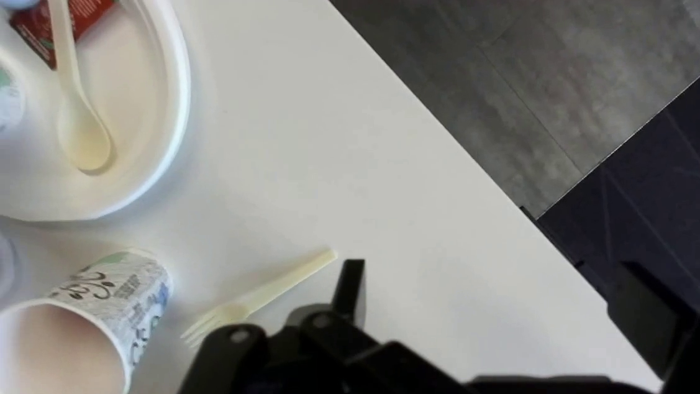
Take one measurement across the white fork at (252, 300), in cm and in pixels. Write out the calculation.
True size ≈ 16.1 cm
Edge pixels: (183, 339), (336, 254)
Apparent size = √((336 - 183)² + (339 - 254)²) = 175 px
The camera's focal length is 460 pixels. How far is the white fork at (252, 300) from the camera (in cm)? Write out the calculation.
Distance = focal length · true size / apparent size = 460 · 16.1 / 175 = 42.3 cm
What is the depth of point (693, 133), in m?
1.254
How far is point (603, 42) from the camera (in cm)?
116.9
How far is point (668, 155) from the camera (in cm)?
127.3
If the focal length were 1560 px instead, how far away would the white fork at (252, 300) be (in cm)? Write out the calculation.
Distance = focal length · true size / apparent size = 1560 · 16.1 / 175 = 143.5 cm
